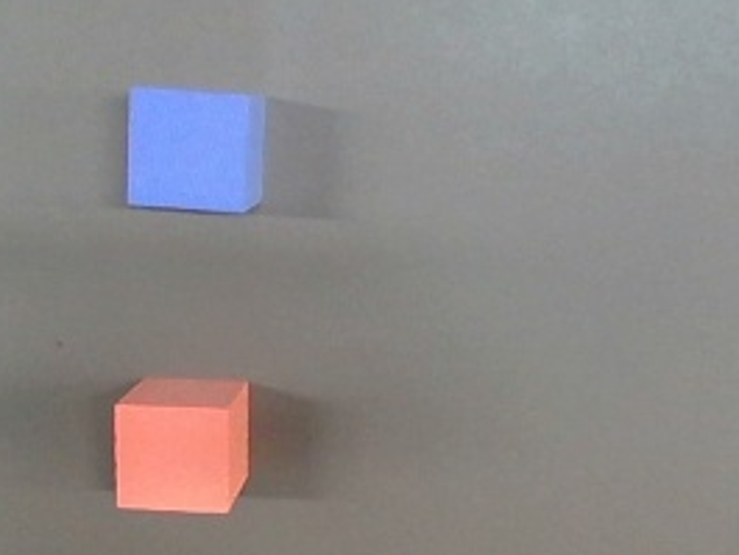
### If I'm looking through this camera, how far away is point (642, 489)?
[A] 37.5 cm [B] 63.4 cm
B

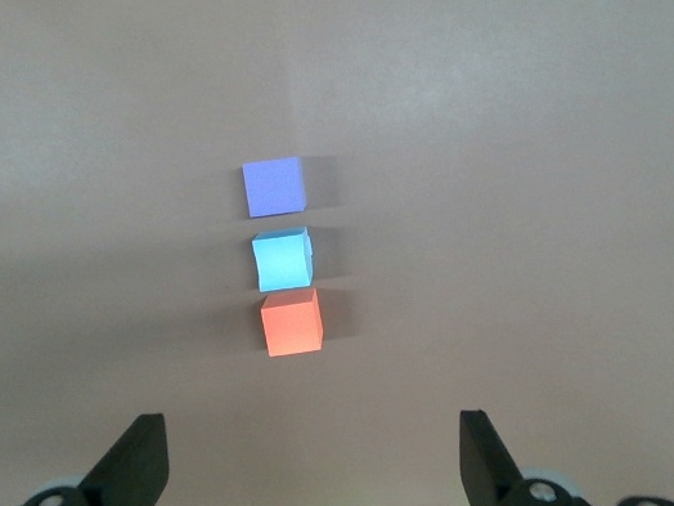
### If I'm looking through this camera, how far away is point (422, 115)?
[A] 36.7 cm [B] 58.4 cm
B

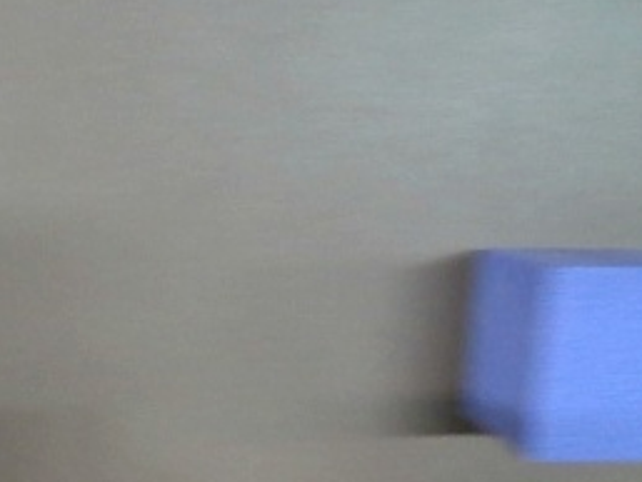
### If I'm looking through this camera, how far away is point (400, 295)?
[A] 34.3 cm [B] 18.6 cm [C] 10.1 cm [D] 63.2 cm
A

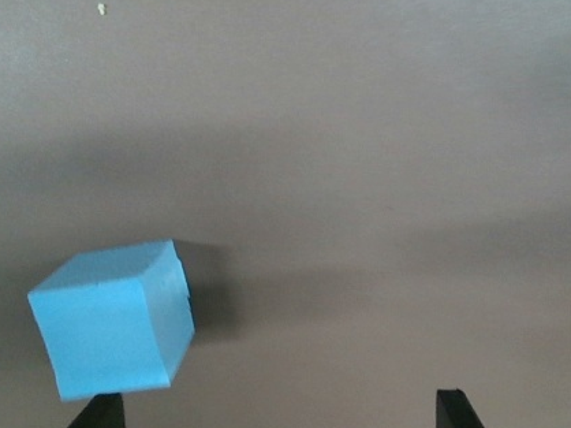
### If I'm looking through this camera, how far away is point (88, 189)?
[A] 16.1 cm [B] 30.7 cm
B

